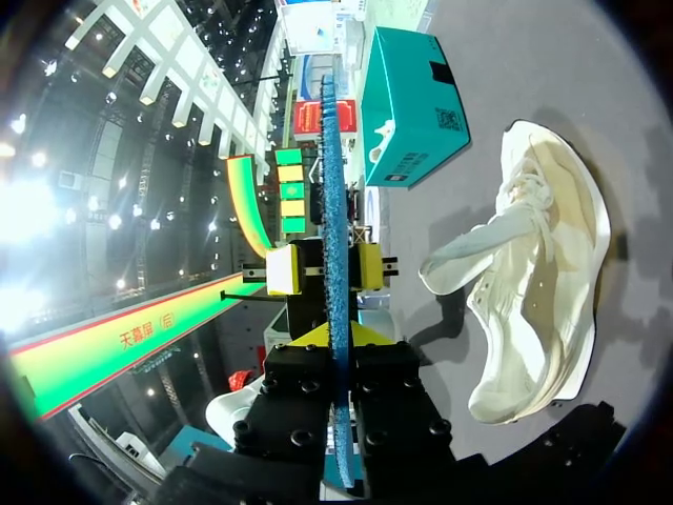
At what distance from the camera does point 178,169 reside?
449.4cm

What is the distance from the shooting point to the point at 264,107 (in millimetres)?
7121

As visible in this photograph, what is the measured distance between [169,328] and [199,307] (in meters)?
1.329

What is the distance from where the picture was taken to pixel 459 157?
35.3 cm

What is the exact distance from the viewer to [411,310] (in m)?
0.649

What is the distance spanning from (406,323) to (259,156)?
8.091m

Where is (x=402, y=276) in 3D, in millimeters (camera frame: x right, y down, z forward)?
(216, 122, 763)

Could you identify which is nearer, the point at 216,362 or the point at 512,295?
the point at 512,295

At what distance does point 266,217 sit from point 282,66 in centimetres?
628.2

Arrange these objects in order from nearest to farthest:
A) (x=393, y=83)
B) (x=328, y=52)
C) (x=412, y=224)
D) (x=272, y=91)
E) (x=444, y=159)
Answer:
(x=393, y=83)
(x=444, y=159)
(x=412, y=224)
(x=328, y=52)
(x=272, y=91)

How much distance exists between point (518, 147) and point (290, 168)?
305.00 inches

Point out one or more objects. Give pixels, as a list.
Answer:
- white shoe (537, 296)

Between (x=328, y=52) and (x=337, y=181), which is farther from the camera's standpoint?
(x=328, y=52)

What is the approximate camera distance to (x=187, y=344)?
4689 millimetres

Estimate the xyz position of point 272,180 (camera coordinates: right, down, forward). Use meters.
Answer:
(-2.402, -2.158, 7.392)

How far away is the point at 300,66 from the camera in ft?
20.602

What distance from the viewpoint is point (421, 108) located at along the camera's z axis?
301 mm

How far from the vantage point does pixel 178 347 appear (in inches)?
168.61
